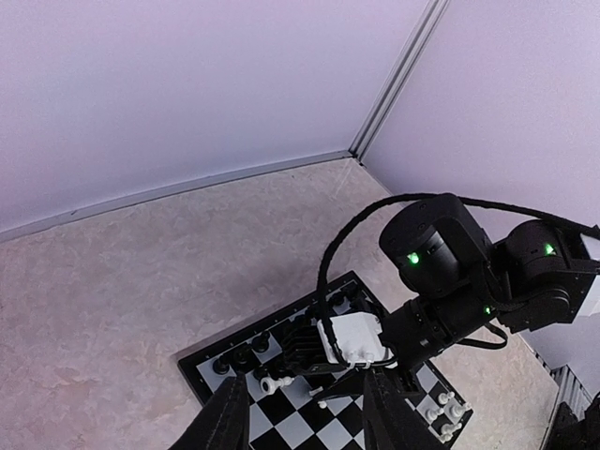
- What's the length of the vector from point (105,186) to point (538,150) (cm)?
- 75.2 centimeters
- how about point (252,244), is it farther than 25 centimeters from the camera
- yes
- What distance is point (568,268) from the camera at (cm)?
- 18.8 centimeters
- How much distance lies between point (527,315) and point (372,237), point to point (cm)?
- 37.8 centimeters
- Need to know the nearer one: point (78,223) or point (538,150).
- point (78,223)
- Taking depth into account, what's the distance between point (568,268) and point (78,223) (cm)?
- 53.7 centimeters
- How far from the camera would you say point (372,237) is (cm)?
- 58.2 centimeters
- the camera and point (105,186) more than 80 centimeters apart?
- no
